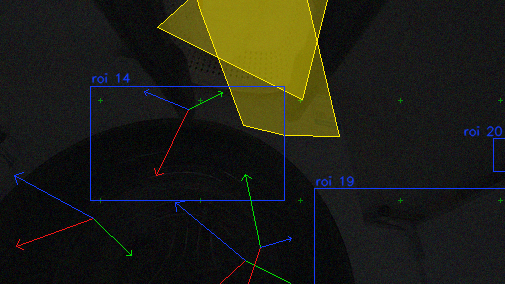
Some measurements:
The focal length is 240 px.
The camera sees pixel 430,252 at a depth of 1.00 m.
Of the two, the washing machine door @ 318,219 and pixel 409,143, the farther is pixel 409,143.
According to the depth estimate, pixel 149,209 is 0.36 m from the camera.
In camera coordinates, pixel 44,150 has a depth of 0.35 m.
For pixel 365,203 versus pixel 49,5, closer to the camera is pixel 49,5.
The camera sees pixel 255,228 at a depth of 0.37 m.
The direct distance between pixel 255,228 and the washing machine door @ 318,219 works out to 0.10 m.
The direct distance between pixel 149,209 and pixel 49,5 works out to 0.49 m.
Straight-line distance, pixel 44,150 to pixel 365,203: 1.17 m.
